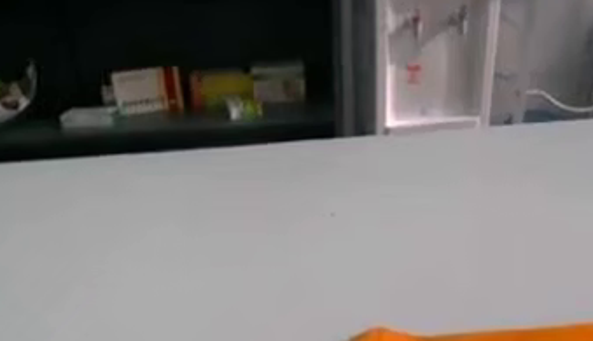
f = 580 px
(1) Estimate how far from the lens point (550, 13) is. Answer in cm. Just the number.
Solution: 171.7
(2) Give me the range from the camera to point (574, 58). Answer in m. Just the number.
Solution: 1.764
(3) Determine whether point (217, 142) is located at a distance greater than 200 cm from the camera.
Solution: nope
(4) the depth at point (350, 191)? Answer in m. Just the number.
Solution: 0.376
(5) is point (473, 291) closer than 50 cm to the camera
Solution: yep
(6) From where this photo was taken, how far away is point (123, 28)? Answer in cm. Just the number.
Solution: 162.6
